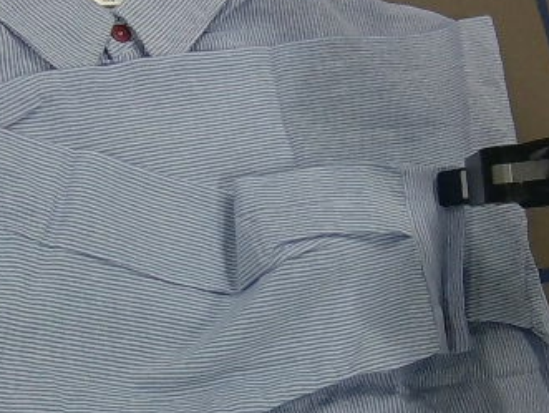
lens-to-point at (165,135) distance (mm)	457
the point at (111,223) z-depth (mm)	422
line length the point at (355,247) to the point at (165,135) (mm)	135
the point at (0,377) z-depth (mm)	366
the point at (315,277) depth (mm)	460
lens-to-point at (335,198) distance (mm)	486
